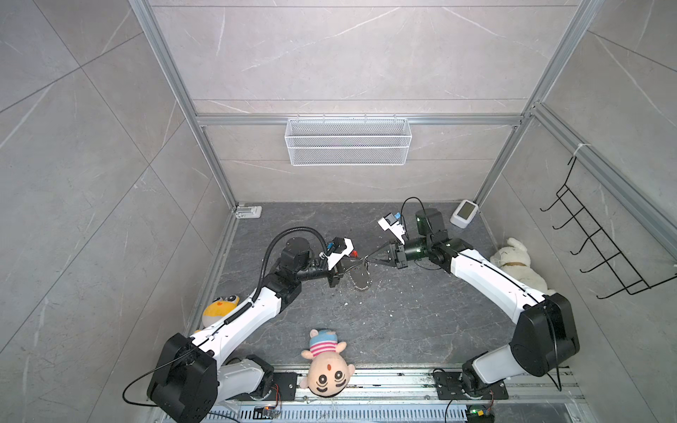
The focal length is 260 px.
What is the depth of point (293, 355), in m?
0.810
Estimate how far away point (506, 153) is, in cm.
103.8
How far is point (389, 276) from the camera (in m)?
0.987
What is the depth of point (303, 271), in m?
0.638
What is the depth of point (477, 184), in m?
1.197
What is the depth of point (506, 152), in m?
1.036
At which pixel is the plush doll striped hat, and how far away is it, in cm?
(329, 373), 70.2 cm
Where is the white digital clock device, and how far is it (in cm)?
(467, 210), 114.9 cm
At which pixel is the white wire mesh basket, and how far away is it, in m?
(389, 146), 0.899 m
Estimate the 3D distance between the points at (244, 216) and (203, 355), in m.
0.826
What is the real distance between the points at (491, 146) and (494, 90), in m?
0.231
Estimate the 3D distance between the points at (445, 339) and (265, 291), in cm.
61.7
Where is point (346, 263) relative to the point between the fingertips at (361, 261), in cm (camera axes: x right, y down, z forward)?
-4.5, -0.3, -4.5
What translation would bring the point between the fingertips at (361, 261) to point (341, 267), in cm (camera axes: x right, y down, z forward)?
-5.7, 0.6, -5.7
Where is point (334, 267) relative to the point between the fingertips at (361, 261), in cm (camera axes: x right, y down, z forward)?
-7.6, 0.4, -7.0
